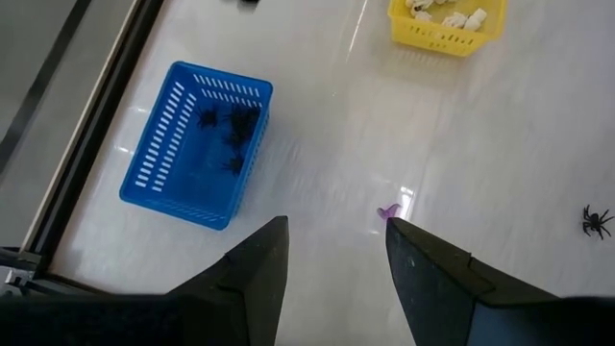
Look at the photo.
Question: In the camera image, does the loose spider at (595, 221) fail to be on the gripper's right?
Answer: no

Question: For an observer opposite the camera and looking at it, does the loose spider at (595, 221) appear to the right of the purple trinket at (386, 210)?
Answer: no

